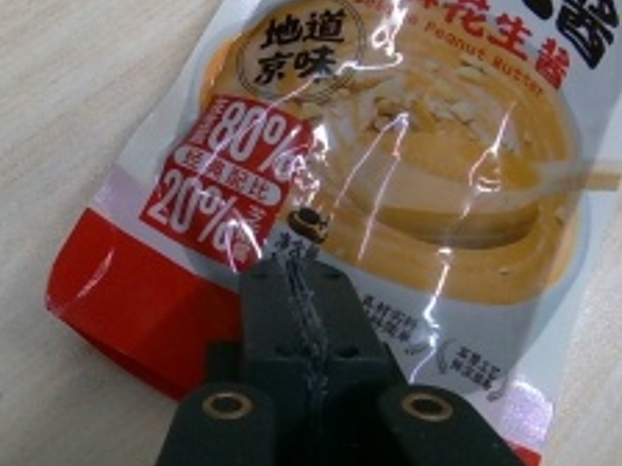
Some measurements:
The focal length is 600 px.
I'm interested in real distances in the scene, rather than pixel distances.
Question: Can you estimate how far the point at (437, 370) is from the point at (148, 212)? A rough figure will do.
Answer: About 57 mm apart.

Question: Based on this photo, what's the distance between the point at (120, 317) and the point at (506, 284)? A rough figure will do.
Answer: The distance is about 69 mm.

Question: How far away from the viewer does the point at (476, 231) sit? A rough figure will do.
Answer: 111 mm from the camera.

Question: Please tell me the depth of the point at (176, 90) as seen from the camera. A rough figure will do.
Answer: The camera is 118 mm from the point at (176, 90).

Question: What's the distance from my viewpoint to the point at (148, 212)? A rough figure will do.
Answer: Roughly 106 mm.

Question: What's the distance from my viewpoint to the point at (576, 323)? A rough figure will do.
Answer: About 129 mm from the camera.

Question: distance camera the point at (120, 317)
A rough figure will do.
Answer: It's about 101 mm away.

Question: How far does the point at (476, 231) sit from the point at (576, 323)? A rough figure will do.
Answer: About 36 mm apart.

